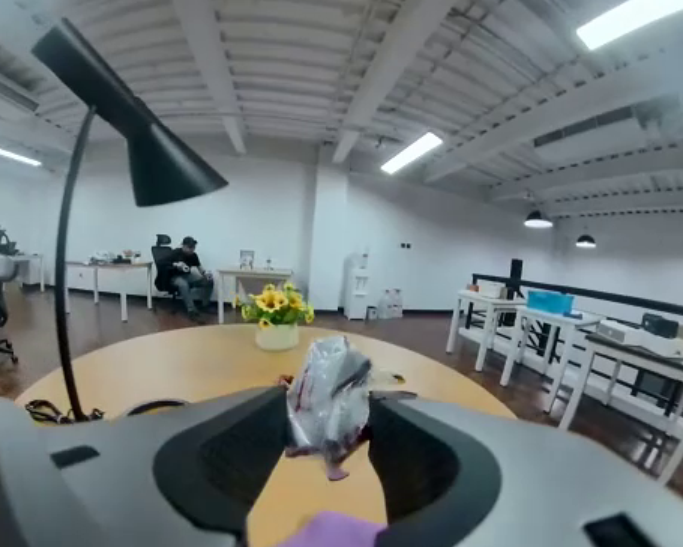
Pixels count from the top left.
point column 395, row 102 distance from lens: 91.2in
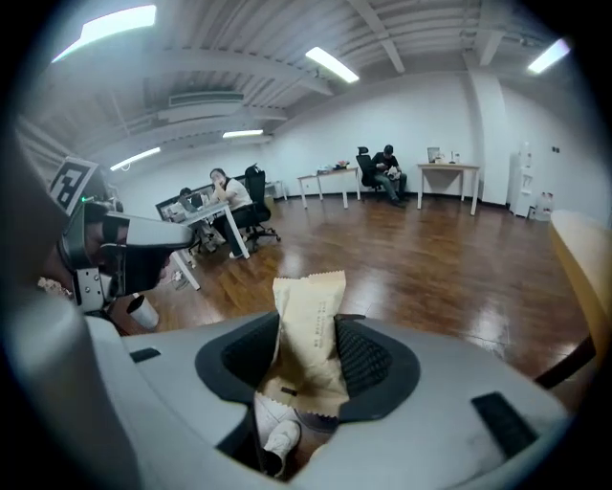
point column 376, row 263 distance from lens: 45.2in
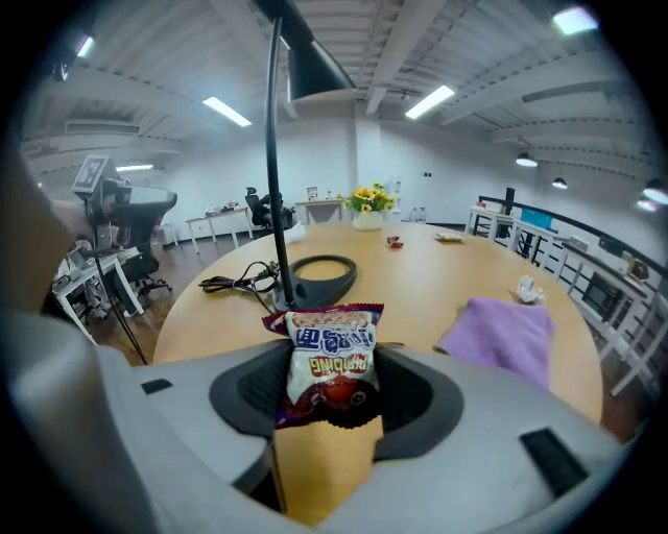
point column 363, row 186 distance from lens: 127.4in
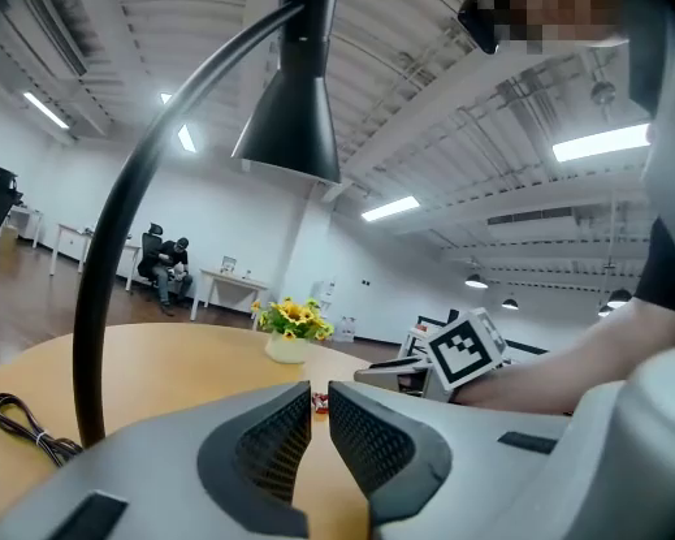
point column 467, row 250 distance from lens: 171.4in
